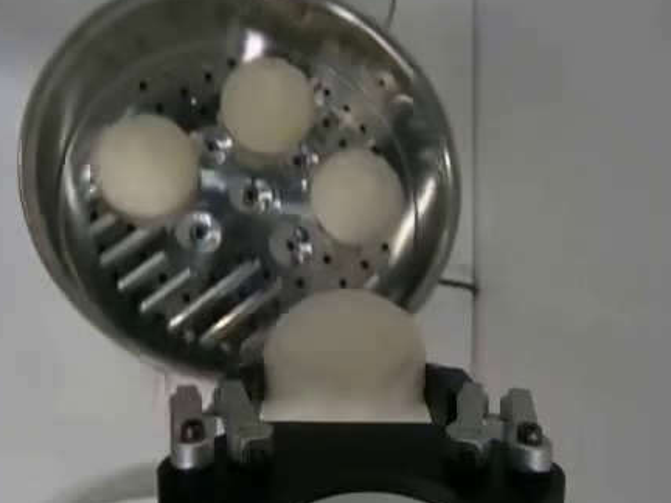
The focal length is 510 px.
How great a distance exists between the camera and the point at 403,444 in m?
0.154

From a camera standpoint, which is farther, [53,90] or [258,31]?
[258,31]

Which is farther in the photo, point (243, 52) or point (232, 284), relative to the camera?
point (243, 52)

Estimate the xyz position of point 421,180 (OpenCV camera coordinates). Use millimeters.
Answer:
(68, -56, 405)

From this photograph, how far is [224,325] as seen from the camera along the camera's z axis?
380 mm

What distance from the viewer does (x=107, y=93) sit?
399mm

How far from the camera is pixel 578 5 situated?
0.480 metres

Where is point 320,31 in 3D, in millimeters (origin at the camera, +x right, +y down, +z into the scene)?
(-13, -182, 420)

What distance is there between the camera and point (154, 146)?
35.7cm

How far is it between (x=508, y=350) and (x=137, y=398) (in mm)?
375

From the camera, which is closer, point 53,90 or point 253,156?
point 53,90

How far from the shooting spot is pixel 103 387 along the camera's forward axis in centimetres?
47.8

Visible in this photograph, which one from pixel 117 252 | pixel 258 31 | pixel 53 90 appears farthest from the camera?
pixel 258 31

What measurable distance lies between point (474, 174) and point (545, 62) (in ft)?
0.512

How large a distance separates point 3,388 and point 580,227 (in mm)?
538

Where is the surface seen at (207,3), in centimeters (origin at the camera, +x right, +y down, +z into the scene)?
(-9.9, -19.1, 38.9)

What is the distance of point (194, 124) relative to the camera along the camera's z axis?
414 millimetres

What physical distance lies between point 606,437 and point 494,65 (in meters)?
0.456

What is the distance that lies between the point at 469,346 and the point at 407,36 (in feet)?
1.329

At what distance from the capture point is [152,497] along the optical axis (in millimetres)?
450

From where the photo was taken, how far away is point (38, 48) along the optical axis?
1.805 feet

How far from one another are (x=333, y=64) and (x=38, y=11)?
369mm

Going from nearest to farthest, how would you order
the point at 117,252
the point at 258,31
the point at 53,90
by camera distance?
1. the point at 53,90
2. the point at 117,252
3. the point at 258,31
